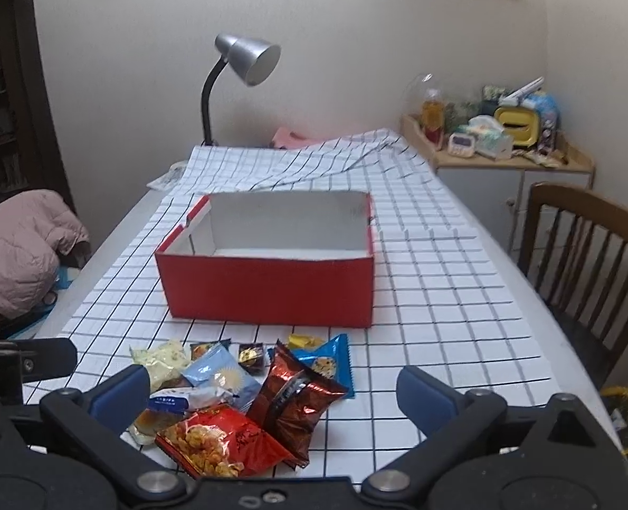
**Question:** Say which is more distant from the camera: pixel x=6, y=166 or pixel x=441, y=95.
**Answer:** Pixel x=6, y=166

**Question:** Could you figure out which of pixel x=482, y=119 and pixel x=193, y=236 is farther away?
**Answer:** Pixel x=482, y=119

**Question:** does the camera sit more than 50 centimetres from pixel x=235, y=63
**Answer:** Yes

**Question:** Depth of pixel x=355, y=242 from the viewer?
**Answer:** 66.8 centimetres

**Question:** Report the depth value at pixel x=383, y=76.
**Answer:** 120.3 centimetres

